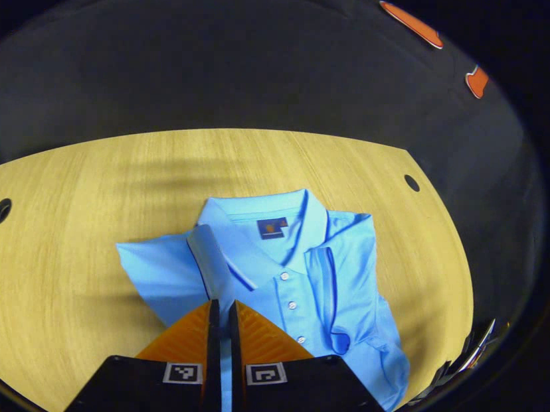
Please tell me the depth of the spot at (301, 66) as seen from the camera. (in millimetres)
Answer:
228 millimeters
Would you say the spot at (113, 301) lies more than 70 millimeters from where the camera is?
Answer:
yes
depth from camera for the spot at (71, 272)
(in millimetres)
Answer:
138 millimeters
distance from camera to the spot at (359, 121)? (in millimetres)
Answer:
364 millimeters
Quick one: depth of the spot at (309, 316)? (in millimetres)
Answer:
199 millimeters
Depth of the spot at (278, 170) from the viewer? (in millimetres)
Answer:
312 millimeters
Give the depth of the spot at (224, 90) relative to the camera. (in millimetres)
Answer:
246 millimeters
